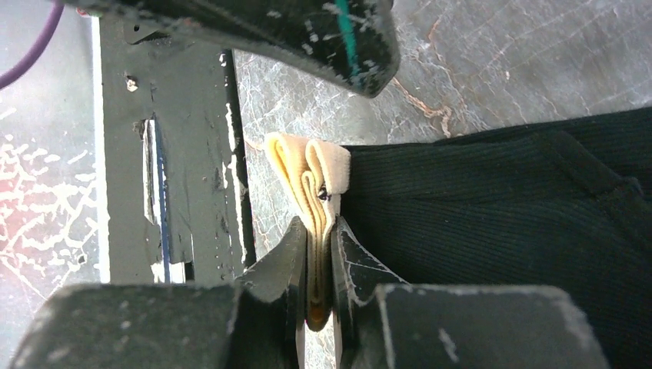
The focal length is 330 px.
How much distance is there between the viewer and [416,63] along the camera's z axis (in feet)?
0.517

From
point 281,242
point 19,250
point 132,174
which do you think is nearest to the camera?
point 281,242

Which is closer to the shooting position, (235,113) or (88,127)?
(235,113)

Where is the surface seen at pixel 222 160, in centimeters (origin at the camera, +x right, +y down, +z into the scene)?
(-6.1, -1.5, 20.0)

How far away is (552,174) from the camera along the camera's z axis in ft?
0.408

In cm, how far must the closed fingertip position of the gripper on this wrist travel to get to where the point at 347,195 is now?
1.9

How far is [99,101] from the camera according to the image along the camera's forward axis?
0.251 m

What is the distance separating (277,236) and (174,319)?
15.0 cm

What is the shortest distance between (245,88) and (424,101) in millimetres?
105

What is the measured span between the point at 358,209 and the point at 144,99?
6.90 inches

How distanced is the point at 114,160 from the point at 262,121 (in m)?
0.125

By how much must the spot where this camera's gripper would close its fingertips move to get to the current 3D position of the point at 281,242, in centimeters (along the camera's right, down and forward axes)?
(-1.3, 0.2, -3.9)

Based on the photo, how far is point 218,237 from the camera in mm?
197

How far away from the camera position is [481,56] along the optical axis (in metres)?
0.146

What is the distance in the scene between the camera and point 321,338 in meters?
0.165

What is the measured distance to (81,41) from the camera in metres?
0.268

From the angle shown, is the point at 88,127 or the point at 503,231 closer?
the point at 503,231

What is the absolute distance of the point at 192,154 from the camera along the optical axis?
21.0cm

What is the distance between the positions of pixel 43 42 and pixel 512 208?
349mm

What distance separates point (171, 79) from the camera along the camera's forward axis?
222mm

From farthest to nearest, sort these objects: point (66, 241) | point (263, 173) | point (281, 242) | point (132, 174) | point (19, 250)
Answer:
point (19, 250) > point (66, 241) > point (132, 174) > point (263, 173) > point (281, 242)

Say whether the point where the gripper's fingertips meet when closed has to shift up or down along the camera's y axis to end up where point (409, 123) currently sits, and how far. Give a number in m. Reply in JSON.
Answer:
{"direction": "up", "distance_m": 0.046}

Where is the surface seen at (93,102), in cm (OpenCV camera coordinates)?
(-17.8, -6.4, 25.5)

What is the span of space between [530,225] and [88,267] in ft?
0.910

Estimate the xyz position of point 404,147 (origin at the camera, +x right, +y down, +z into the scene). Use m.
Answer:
(0.036, -0.017, 0.151)

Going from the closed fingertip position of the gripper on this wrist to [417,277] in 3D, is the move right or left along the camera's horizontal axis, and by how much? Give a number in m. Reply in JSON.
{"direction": "right", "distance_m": 0.042}

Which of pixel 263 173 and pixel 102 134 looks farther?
pixel 102 134
